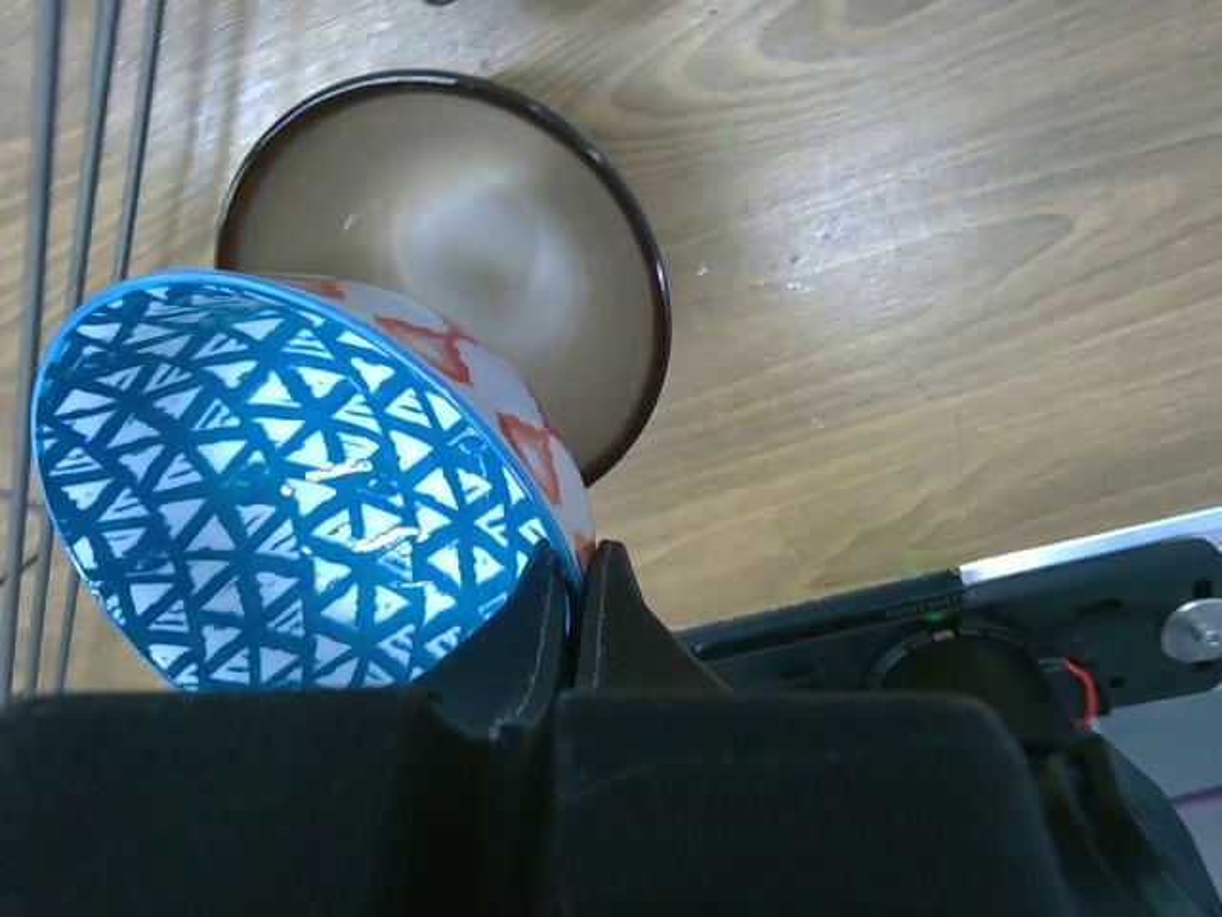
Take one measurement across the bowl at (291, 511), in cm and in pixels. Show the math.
True size: about 10.5 cm
Opposite edges: (42, 485), (577, 471)
Size in the image = sqrt((577 - 42)^2 + (485 - 471)^2) = 535 px
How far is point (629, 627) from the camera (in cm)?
9.9
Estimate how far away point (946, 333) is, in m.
0.236
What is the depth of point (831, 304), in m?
0.235
